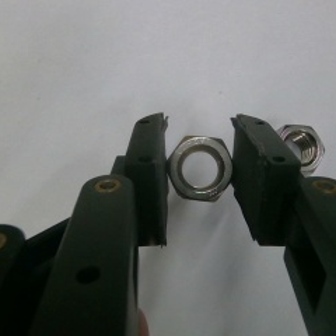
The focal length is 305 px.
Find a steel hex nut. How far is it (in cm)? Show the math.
Location: (174, 170)
Edge pixels: (200, 136), (200, 201)
Size in pixels = 201 - 136 = 65 px
Actual size ≈ 1.9 cm
Distance = focal length × actual size / size in pixels = 305 × 1.9 / 65 = 8.9 cm
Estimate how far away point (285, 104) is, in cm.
14.2
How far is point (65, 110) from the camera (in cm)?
13.2
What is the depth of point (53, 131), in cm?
13.0
